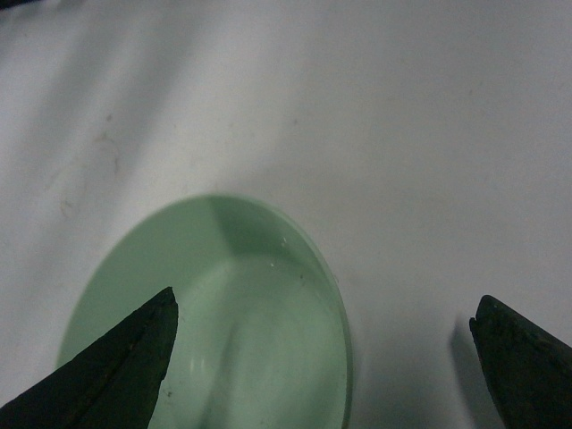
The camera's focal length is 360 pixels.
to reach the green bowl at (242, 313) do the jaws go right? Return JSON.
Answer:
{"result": false}
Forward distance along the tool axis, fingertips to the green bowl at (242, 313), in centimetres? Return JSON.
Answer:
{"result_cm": 4.5}
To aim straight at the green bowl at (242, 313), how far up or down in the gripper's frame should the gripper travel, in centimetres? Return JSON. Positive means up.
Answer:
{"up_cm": -4.8}
